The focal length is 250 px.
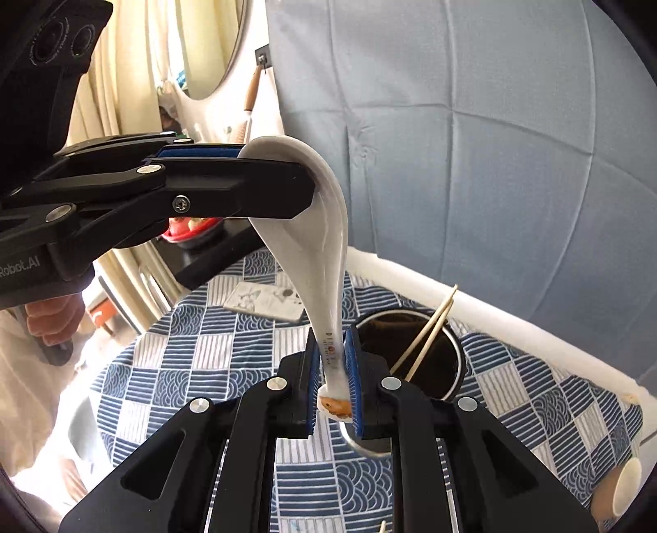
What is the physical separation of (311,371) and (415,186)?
0.367 metres

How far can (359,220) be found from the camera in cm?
50.9

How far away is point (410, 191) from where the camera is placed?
387mm

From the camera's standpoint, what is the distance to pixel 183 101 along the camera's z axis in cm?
71.4

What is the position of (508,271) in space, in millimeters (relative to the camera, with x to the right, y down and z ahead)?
(289, -2, 329)

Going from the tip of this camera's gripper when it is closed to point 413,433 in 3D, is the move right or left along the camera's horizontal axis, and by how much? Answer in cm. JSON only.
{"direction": "right", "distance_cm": 2.2}

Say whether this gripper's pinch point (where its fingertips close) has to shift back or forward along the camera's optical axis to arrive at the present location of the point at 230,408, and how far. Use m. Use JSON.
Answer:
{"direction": "back", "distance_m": 0.060}

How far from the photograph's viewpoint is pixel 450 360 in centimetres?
18.5

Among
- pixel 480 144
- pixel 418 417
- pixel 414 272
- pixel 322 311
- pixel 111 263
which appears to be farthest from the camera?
pixel 111 263

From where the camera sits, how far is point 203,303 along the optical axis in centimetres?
47.5

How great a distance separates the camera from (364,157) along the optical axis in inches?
16.20

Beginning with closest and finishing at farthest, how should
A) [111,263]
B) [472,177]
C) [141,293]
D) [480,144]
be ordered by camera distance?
[480,144]
[472,177]
[111,263]
[141,293]

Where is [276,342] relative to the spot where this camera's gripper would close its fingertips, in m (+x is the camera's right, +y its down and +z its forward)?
(-0.085, 0.077, 0.266)

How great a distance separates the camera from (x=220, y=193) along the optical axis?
6.0 centimetres

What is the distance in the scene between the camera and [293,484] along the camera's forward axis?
22.2 centimetres

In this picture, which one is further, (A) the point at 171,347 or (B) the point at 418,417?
(A) the point at 171,347

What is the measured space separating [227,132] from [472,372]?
0.785 metres

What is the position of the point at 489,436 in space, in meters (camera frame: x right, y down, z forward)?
(0.047, 0.048, 0.051)

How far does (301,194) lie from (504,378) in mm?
392

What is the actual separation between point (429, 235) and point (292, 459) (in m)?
0.403

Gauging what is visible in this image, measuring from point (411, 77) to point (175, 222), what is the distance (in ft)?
1.734

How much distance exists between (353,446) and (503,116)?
45.5cm

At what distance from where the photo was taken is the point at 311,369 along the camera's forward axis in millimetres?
90

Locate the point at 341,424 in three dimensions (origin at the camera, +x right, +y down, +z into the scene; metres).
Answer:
(0.018, 0.193, 0.280)

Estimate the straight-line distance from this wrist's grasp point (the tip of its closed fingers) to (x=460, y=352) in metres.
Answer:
0.120

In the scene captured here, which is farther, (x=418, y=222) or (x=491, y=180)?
(x=418, y=222)

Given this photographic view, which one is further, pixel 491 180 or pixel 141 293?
pixel 141 293
